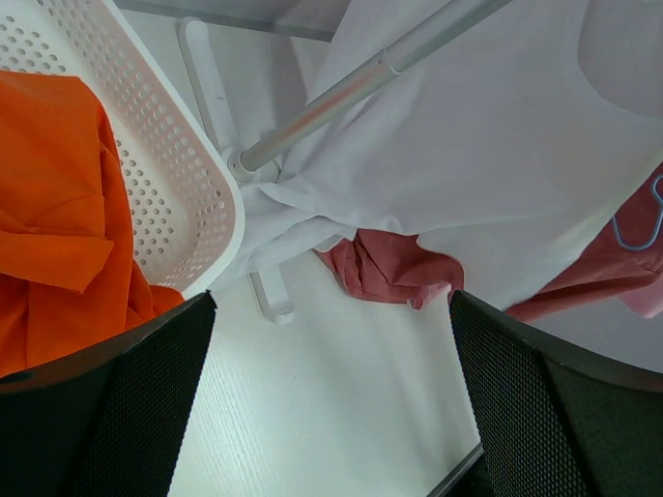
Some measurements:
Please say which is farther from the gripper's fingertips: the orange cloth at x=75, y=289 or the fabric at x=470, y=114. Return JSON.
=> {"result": "fabric"}
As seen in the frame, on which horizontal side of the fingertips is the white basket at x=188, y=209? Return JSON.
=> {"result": "left"}
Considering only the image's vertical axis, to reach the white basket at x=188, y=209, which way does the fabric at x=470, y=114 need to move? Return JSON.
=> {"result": "down"}
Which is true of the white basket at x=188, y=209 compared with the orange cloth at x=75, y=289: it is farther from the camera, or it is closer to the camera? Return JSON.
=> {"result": "farther"}
